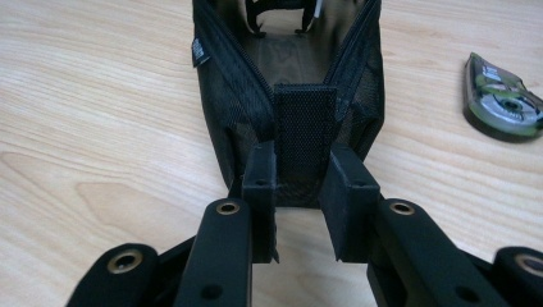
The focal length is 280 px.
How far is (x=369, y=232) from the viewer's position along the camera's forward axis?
7.6 cm

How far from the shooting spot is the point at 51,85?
8.38 inches

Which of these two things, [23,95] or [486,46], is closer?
[23,95]

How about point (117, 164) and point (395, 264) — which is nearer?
point (395, 264)

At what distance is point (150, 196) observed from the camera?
150 mm

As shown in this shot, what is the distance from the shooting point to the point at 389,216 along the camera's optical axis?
0.067 meters

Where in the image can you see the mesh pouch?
(291, 77)

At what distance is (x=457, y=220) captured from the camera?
5.76 inches

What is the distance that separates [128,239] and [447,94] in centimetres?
24.2

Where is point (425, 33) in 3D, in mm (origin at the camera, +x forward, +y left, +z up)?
(287, -161, 124)

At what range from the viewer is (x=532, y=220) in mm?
148

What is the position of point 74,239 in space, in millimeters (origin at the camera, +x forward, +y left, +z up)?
(133, 95, -42)

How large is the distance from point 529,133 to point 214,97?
0.661ft

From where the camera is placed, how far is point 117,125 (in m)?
0.185

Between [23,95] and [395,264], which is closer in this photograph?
[395,264]

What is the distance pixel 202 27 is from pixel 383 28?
0.802ft

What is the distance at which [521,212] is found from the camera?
0.150 meters

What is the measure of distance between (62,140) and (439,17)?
0.384 metres
